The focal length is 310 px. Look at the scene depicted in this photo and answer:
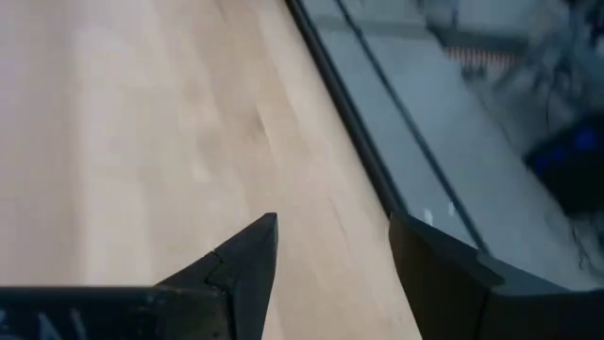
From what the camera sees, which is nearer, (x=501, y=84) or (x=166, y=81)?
(x=166, y=81)

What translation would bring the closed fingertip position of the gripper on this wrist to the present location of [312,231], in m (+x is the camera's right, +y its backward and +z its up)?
(-0.001, -0.203, -0.042)

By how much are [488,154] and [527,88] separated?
0.955 metres

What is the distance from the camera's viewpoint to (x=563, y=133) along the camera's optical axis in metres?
1.851

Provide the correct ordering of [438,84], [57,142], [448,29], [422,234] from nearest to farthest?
[422,234] < [57,142] < [438,84] < [448,29]

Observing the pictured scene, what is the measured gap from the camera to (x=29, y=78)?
29.7 centimetres

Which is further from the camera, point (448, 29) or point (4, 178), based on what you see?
point (448, 29)

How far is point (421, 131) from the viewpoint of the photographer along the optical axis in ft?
6.032

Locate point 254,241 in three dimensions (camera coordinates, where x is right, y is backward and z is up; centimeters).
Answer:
(-1.3, -7.9, -1.8)

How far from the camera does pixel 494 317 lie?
56 millimetres

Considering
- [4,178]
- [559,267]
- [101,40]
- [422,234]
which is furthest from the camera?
[559,267]

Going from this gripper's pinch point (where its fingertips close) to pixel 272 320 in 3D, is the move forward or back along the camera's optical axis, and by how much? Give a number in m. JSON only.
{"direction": "forward", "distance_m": 0.150}

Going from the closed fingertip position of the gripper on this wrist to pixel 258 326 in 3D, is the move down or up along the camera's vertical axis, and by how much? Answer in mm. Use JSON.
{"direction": "down", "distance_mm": 21}

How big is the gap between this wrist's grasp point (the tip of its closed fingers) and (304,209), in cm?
21.4

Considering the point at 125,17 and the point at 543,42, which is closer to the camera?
the point at 125,17

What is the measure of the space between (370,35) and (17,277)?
237.4cm

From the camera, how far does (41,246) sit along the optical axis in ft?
0.765

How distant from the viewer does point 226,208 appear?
0.970 feet

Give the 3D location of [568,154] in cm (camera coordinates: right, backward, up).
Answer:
(159.2, -181.0, 10.8)

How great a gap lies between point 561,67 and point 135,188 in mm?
2823

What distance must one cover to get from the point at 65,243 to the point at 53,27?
252 millimetres

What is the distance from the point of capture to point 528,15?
311.6cm

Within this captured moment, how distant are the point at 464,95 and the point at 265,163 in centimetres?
228.5

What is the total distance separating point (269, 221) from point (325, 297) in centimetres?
21.3

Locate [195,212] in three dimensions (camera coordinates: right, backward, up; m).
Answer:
(-0.101, -0.284, -0.038)

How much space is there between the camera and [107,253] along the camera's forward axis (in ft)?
0.804

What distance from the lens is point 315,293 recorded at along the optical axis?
28.2 centimetres
